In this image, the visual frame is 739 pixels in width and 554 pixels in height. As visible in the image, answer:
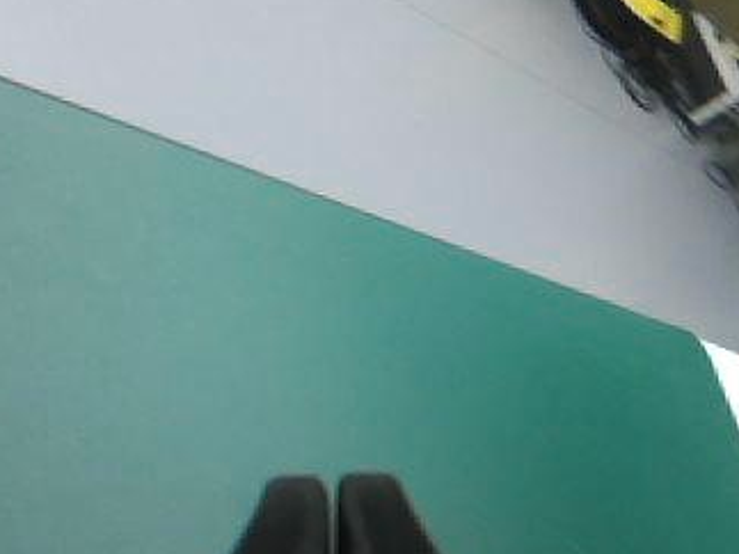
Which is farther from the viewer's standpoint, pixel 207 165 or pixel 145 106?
pixel 145 106

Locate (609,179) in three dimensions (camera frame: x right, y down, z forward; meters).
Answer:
(0.720, -0.293, 3.425)

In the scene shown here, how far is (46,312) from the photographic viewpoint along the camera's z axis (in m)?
0.480

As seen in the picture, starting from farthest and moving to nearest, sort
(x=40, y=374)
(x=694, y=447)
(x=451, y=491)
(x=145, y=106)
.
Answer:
(x=145, y=106), (x=694, y=447), (x=451, y=491), (x=40, y=374)

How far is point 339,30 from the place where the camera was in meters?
2.631

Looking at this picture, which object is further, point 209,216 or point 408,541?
point 209,216

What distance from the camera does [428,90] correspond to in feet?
9.214

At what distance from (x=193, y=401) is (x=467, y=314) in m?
0.288

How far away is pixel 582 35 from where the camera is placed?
3.944 m

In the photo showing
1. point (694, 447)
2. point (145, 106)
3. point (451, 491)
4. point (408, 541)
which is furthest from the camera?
point (145, 106)

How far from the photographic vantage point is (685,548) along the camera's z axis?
83.2 centimetres

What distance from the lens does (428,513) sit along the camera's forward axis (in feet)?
2.017

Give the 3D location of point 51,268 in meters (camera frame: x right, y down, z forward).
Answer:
(-0.140, -0.004, 0.495)

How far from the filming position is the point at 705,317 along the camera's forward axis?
3.411 metres

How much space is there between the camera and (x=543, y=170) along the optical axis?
3066mm

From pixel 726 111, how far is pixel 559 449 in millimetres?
3661

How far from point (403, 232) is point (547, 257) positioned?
2.065 metres

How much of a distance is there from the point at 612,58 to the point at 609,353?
318.8 cm

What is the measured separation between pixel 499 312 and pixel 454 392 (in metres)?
0.121

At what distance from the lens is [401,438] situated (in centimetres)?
63.1

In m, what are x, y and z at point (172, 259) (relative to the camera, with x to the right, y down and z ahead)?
(-0.098, -0.009, 0.561)

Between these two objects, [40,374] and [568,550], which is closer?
[40,374]

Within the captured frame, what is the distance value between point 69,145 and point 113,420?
0.485ft
